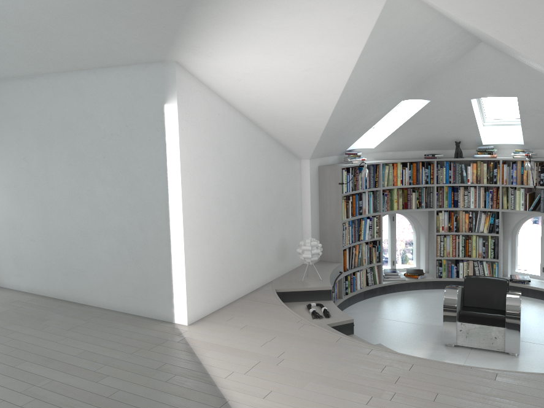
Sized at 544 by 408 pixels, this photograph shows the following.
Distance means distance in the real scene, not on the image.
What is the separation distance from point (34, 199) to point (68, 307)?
53.2 inches

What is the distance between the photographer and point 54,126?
607cm

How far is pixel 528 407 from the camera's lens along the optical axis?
151 inches

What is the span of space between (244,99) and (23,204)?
3029 millimetres

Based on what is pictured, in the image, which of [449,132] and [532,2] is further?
[449,132]

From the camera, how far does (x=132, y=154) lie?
18.2 ft

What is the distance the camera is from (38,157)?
247 inches

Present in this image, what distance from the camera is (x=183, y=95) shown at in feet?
17.2

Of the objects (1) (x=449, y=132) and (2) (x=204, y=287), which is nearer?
(2) (x=204, y=287)

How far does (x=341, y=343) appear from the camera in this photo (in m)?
4.98

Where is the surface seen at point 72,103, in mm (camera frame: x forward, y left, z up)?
(5870, 2182, 1102)

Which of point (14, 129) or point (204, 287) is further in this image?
point (14, 129)

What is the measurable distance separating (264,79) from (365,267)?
3996 millimetres

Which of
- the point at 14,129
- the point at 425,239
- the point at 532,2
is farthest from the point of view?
the point at 425,239

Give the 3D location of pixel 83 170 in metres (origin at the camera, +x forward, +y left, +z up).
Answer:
(5.93, 2.07, 0.36)

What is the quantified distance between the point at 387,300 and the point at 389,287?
0.34m

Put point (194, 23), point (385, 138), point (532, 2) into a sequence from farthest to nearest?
point (385, 138) → point (194, 23) → point (532, 2)

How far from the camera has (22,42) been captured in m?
5.27

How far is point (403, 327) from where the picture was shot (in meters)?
7.16

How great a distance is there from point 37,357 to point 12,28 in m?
3.04

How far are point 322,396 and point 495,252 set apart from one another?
17.6 ft

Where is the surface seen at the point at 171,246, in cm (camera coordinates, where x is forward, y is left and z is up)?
(545, 101, -42)

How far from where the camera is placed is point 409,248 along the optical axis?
2796 centimetres
